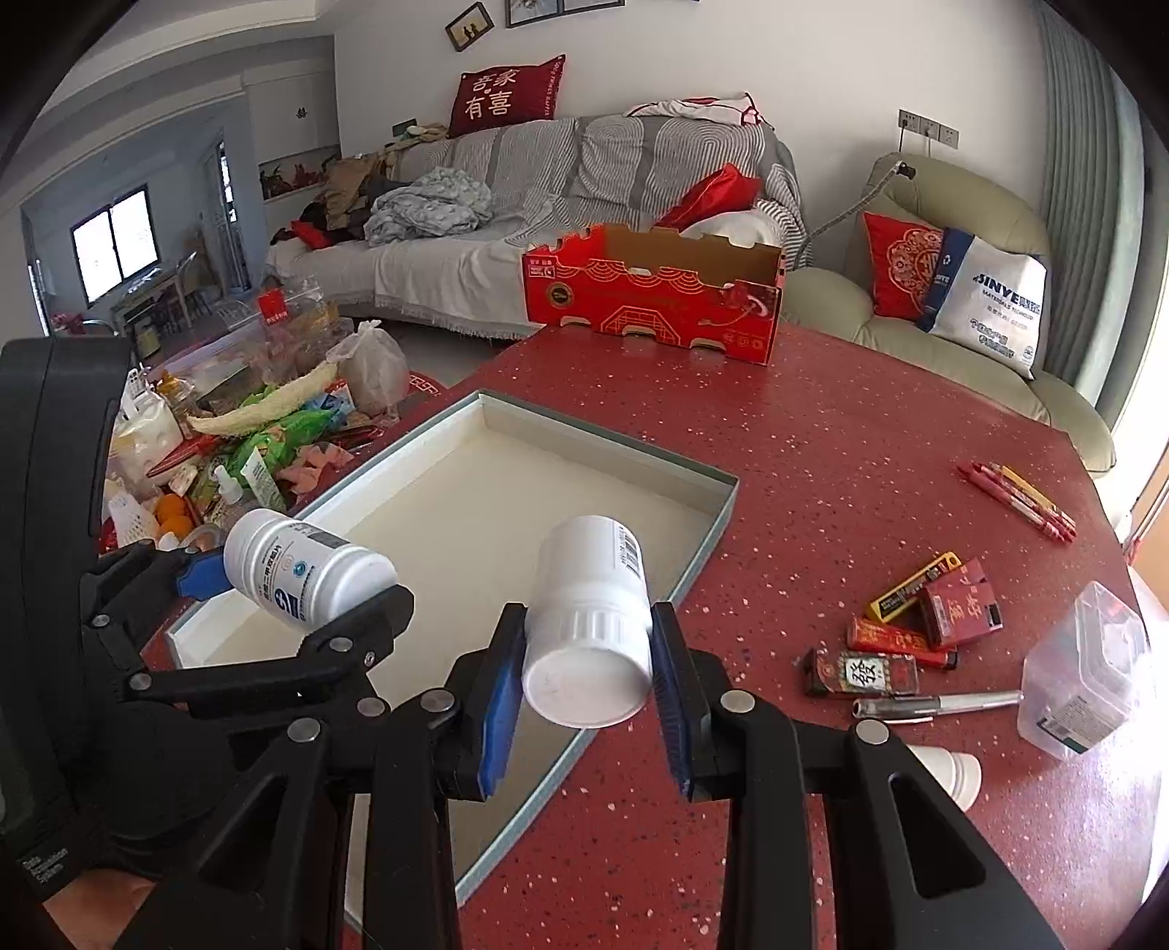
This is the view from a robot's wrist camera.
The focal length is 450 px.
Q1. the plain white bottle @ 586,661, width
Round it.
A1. Just about 3 cm.

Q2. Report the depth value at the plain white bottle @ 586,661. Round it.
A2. Looks like 9 cm.

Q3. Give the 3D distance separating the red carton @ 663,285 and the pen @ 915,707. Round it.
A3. Straight line: 43 cm.

